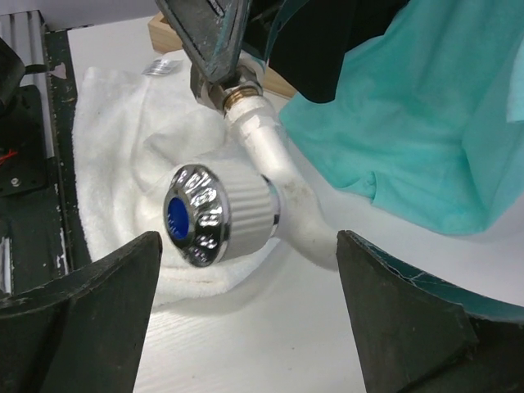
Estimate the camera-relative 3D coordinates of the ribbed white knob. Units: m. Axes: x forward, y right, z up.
[0.121, -0.010, -0.002]
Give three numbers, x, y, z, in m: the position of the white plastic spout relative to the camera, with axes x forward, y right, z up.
[0.171, 0.001, 0.036]
